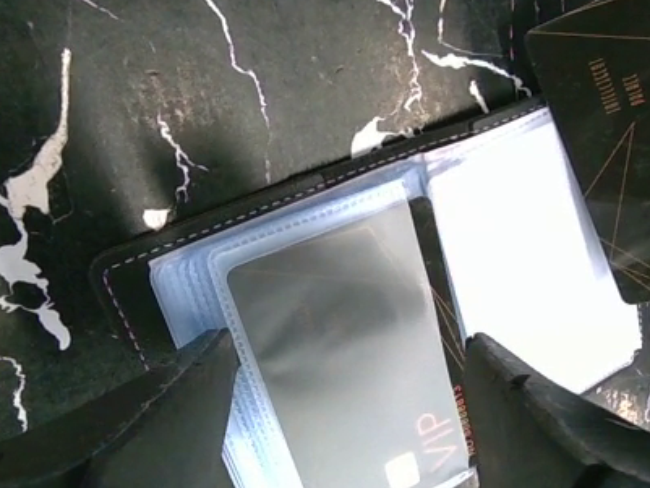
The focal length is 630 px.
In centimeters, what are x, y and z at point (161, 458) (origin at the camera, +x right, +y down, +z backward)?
(-2.5, 3.3, -9.6)

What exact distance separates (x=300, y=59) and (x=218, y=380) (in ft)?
0.25

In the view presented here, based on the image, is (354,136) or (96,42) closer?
(96,42)

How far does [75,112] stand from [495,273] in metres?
0.11

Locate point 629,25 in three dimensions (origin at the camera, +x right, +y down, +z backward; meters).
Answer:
(0.074, -0.053, -0.151)

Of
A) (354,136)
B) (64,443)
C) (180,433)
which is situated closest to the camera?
(64,443)

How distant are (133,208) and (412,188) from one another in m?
0.07

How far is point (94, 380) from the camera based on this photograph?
0.15 metres

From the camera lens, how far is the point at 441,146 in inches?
6.59

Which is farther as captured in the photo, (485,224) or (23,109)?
(485,224)

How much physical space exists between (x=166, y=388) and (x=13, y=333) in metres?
0.06

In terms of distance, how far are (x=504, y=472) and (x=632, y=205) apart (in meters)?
0.10

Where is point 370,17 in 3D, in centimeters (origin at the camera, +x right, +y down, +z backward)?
(1.1, -5.5, -15.4)

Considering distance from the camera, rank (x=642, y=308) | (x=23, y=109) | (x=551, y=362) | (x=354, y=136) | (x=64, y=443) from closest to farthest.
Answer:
(x=64, y=443), (x=23, y=109), (x=354, y=136), (x=551, y=362), (x=642, y=308)

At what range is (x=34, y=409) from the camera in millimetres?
145

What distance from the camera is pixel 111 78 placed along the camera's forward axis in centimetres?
13.6

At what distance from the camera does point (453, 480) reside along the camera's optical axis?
0.583 feet

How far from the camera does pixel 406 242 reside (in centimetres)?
16.0

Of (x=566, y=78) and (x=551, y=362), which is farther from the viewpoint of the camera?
(x=551, y=362)

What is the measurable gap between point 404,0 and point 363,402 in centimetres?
10.2

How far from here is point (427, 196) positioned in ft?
0.53

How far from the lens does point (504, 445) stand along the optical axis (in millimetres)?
108

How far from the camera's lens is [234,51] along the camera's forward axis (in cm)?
14.4
